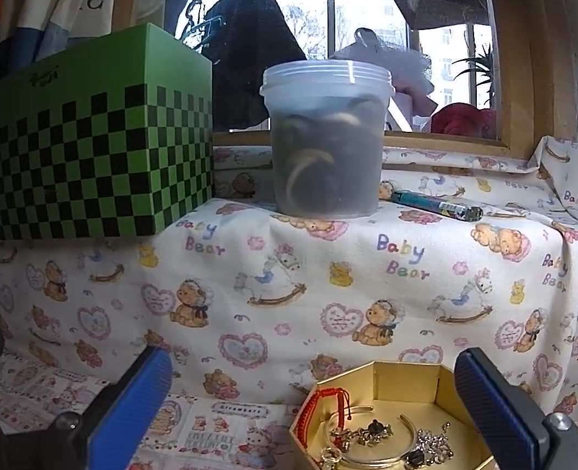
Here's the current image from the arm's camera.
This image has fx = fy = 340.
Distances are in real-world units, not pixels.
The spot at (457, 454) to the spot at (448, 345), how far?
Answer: 8.3 cm
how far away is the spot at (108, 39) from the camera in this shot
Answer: 15.9 cm
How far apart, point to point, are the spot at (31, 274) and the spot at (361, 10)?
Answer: 164.1 cm
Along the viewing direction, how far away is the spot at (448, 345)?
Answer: 21.8 cm
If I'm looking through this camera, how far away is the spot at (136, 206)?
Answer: 19.0 cm
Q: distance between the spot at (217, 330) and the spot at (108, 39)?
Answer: 21.1 cm
